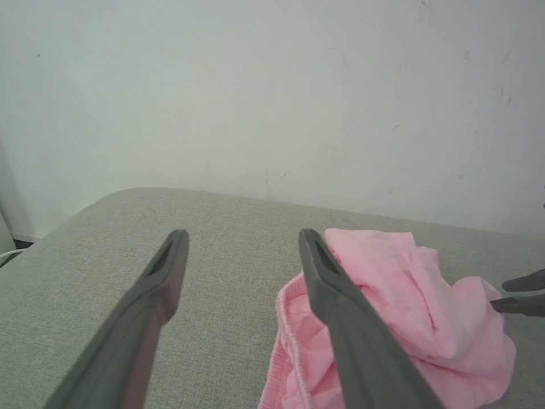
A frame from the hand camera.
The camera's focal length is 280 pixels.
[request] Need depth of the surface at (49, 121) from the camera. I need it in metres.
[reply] about 0.650 m
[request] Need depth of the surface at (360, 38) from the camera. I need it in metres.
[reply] about 0.497 m
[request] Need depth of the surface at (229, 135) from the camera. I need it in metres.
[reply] about 0.613 m
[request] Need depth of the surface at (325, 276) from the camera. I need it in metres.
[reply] about 0.082 m
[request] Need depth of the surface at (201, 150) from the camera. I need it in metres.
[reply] about 0.638 m
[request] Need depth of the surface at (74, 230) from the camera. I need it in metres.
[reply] about 0.378 m
